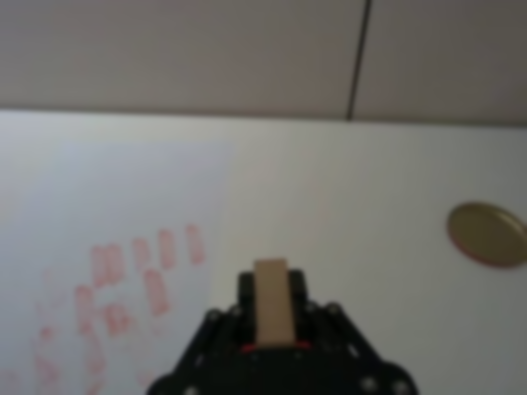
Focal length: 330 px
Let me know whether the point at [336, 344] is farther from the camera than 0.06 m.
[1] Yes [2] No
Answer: [1]
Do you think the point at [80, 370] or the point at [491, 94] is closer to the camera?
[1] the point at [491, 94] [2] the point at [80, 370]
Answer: [2]
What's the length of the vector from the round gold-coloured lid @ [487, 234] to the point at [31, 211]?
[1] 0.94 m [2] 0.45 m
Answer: [2]
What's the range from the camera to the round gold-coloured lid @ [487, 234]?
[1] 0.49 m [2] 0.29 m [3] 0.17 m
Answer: [2]
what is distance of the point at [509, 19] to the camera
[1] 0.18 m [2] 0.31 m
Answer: [2]
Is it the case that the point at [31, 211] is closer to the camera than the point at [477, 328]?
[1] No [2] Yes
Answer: [1]
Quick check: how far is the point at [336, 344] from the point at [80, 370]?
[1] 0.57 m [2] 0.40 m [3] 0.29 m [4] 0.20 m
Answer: [4]
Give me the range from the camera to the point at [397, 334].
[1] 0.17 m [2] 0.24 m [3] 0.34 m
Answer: [2]
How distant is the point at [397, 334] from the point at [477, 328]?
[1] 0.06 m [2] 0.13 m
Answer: [1]
